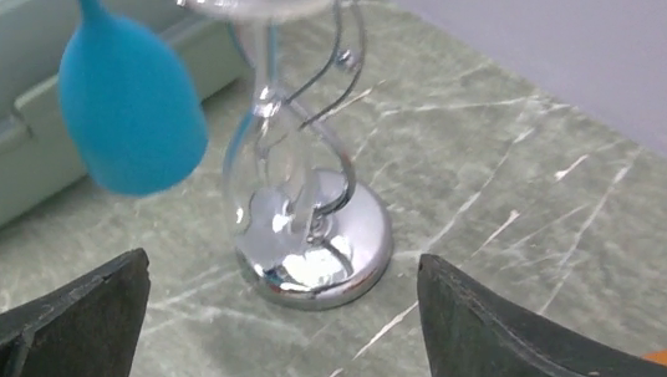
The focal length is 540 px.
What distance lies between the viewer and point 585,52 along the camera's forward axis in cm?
57.4

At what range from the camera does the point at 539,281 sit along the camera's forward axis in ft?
1.58

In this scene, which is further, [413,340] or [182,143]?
[413,340]

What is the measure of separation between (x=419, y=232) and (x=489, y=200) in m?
0.08

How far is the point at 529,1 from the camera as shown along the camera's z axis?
1.946ft

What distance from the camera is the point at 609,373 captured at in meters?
0.07

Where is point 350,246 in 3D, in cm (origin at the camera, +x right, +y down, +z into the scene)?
(1.4, 5.3, 48.6)

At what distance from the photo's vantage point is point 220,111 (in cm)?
62.3

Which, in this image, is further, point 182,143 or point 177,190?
point 177,190

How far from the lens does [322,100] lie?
63.0cm

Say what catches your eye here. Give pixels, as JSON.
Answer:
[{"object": "blue wine glass", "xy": [131, 105]}]

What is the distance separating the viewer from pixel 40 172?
1.673 feet

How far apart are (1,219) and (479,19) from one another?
22.50 inches

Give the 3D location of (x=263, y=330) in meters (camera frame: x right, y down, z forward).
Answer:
(-0.061, 0.122, 0.461)

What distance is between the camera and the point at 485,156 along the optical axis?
57.1cm

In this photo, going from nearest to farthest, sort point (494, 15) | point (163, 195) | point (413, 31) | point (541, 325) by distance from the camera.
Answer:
1. point (541, 325)
2. point (163, 195)
3. point (494, 15)
4. point (413, 31)

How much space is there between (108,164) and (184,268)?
20.8 cm

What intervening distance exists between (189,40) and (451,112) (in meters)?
0.29
